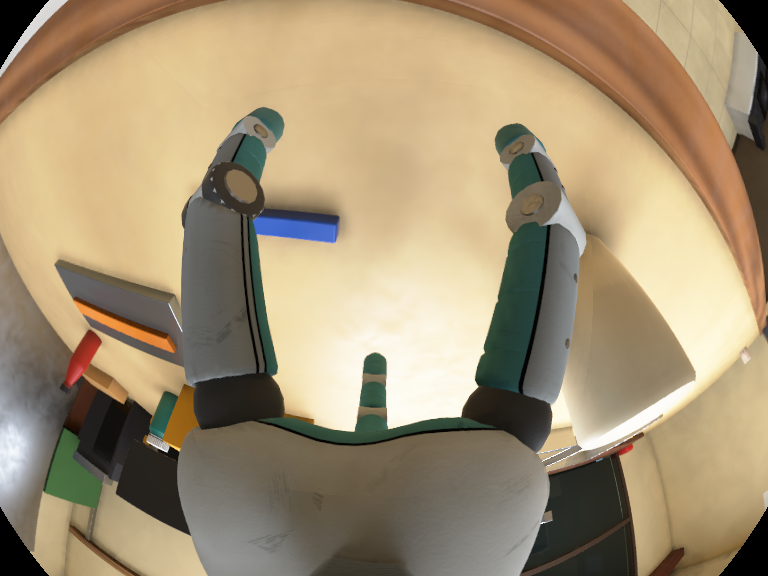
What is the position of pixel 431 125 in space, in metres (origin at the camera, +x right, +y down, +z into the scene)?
(0.028, -0.096, 0.136)

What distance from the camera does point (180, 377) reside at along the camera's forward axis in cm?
38.7

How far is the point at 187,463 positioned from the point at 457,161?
0.180 metres

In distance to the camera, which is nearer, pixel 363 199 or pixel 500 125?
pixel 500 125

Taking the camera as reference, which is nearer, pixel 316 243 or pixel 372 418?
pixel 372 418

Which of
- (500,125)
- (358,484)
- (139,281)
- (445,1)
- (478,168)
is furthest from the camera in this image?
(139,281)

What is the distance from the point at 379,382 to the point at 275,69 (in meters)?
0.213

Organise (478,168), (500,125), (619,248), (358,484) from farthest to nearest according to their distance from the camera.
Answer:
(619,248) → (478,168) → (500,125) → (358,484)

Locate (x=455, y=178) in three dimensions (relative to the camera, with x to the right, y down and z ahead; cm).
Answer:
(4.6, -7.0, 15.7)

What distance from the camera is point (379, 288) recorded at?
0.222 meters

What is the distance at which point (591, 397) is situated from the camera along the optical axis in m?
0.109

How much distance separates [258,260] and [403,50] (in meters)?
0.140

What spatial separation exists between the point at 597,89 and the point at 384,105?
147mm

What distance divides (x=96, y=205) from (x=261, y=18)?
25.7cm

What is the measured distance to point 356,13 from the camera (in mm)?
90

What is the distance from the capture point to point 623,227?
0.543 ft

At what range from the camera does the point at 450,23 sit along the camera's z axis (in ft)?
0.300

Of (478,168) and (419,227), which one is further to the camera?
(419,227)

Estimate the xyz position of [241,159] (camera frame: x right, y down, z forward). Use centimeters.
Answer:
(-4.0, -3.6, 6.1)

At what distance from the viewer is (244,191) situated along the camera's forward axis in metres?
0.057

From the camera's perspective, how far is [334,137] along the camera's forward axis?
0.466ft

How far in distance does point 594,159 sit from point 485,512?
215mm

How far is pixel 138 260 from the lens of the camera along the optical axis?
20.4 cm
